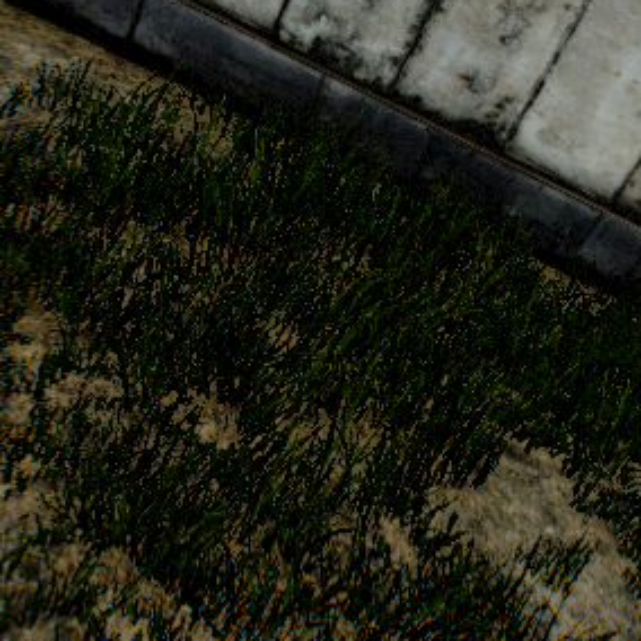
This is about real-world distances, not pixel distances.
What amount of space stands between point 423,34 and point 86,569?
16.0ft

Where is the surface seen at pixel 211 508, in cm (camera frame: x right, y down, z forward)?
(-45, 78, 357)

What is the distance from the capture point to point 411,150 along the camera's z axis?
6.87 meters

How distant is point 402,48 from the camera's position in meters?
6.35

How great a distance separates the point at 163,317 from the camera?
4332 millimetres

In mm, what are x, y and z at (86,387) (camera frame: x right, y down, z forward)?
(-1186, 285, 4190)

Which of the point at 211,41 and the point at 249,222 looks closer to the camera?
the point at 249,222

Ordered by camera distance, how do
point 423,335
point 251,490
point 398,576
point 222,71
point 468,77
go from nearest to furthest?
point 398,576 → point 251,490 → point 423,335 → point 468,77 → point 222,71

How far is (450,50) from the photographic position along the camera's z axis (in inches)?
246

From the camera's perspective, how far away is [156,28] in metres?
6.78

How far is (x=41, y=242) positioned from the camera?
4121 mm

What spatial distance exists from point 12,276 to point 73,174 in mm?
1085

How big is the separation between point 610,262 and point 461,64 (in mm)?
2564

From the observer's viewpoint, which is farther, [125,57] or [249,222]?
[125,57]

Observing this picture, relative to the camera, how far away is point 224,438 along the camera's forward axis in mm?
4262

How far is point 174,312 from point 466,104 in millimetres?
3472

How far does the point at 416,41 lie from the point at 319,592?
4.73 meters

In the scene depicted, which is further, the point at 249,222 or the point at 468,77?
the point at 468,77

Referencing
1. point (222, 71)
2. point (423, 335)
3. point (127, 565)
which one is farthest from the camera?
point (222, 71)

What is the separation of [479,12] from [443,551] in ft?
14.5

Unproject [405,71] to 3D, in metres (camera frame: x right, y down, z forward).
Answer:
(0.79, -2.37, 6.47)

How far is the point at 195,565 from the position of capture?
11.2 ft

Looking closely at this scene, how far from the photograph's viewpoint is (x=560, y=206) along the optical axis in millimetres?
6837
